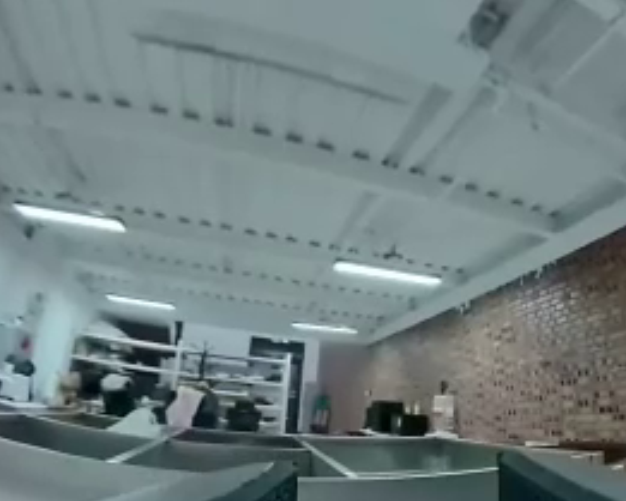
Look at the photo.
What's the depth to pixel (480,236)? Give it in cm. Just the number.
361.7

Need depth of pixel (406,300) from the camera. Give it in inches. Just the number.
192.7

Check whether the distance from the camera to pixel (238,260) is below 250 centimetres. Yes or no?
no

